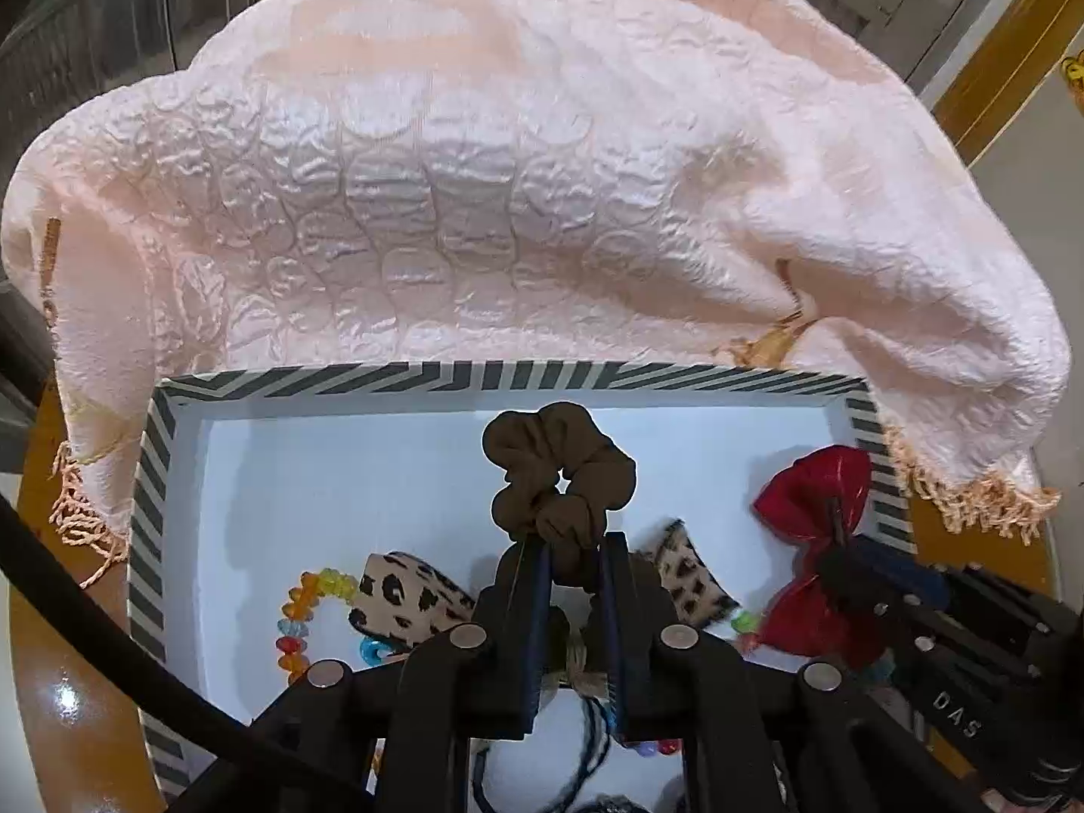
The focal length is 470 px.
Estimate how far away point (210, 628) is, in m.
0.124
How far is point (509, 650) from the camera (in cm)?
7.7
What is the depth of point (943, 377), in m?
0.214
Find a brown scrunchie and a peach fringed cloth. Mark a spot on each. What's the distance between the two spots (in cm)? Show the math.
Brown scrunchie: pixel (531, 443), depth ~ 12.8 cm
Peach fringed cloth: pixel (548, 140), depth ~ 12.9 cm
Offset in the image plane ~ 9.7 cm
Depth offset = 12.9 - 12.8 = 0.1 cm
Total distance = sqrt(offset in the image plane**2 + depth offset**2) = sqrt(9.7**2 + 0.1**2) = 9.7 cm
